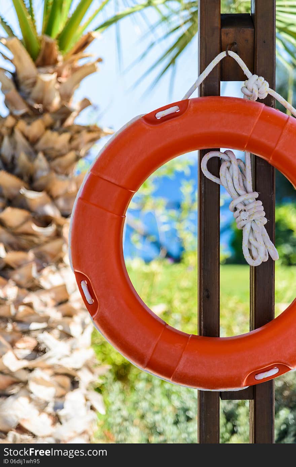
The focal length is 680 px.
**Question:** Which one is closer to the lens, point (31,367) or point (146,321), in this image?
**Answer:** point (146,321)

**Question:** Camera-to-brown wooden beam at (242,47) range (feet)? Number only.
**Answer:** 5.3

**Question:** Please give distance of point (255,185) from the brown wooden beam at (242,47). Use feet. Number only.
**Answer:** 1.1

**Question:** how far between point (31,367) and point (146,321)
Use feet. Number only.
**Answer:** 2.4

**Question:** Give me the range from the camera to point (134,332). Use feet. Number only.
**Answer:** 5.1

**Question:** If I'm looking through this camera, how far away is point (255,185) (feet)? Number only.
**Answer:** 5.4

